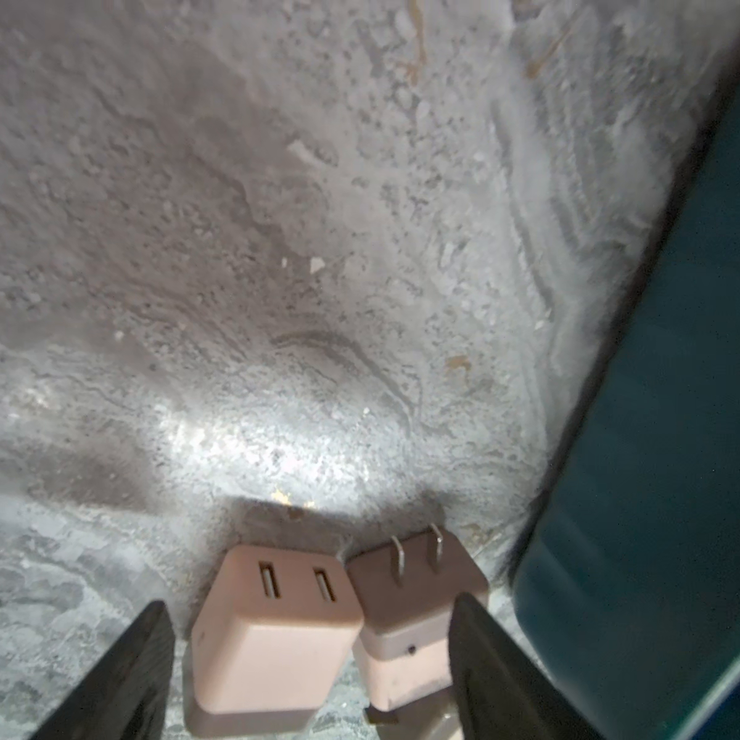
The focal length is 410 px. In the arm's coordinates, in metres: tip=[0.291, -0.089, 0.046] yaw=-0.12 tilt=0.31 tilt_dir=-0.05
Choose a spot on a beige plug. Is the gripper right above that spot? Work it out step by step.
Beige plug: pixel (278, 625)
Where the gripper would land: (279, 511)
Error right in the image ~ -0.007 m
Error up in the image ~ -0.012 m
Image right, in the arm's axes = (cos(yaw), sin(yaw)) = (cos(-0.12), sin(-0.12)) = (0.993, -0.120)
Image up, in the arm's axes = (-sin(yaw), cos(yaw)) = (0.120, 0.993)
Move = error right * image right + error up * image up = -0.007 * (0.993, -0.120) + (-0.012) * (0.120, 0.993) = (-0.008, -0.011) m
Goal = tip + move = (0.291, -0.089) + (-0.008, -0.011) = (0.283, -0.100) m
Distance to move = sqrt((-0.008)**2 + (-0.011)**2) = 0.014 m
Lined up (within 0.02 m)? 0.014 < 0.02, so yes
